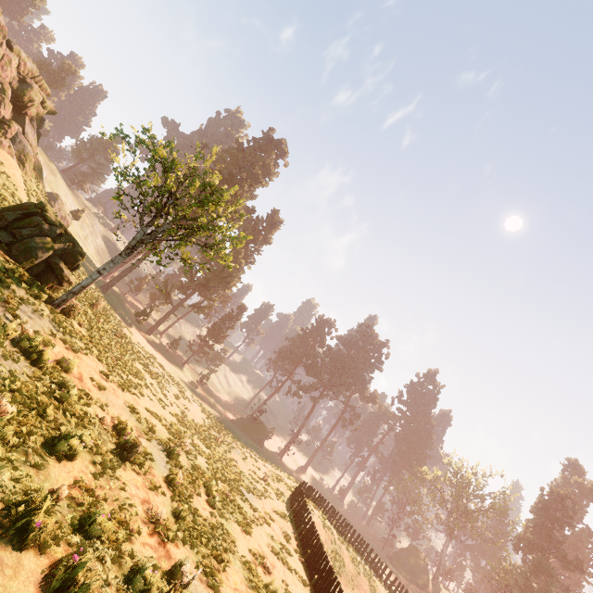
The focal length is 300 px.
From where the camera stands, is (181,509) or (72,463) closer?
(72,463)

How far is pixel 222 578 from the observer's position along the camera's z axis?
24.3 ft

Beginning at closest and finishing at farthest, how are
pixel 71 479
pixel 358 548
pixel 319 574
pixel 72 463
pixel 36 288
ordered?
1. pixel 71 479
2. pixel 72 463
3. pixel 36 288
4. pixel 319 574
5. pixel 358 548

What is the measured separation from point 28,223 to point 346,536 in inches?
1386

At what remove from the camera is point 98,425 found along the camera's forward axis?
858cm

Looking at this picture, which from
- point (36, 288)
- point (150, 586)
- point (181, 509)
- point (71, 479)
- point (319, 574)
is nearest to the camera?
point (150, 586)

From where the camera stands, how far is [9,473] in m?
5.00

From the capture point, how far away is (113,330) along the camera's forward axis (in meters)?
23.7

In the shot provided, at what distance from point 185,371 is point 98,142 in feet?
190

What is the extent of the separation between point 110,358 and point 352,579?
26.4 meters

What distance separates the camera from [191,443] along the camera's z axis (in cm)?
1664

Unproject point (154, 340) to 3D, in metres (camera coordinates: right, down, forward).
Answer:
(-23.91, 7.40, 49.84)

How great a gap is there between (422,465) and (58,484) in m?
81.8

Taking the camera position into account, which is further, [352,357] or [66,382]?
[352,357]

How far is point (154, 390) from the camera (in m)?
22.5

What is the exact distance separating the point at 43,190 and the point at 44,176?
33.0 metres

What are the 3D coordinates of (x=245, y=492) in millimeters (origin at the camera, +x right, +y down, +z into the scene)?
(-2935, 11184, 16922)

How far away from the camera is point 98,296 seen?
31.0 m

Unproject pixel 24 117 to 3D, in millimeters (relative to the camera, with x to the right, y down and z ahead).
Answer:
(-21955, -14475, 23938)

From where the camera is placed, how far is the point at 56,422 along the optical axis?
706 centimetres

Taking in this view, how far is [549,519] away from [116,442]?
67.9 metres

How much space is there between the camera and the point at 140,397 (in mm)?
16234

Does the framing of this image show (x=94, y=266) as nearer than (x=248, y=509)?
No
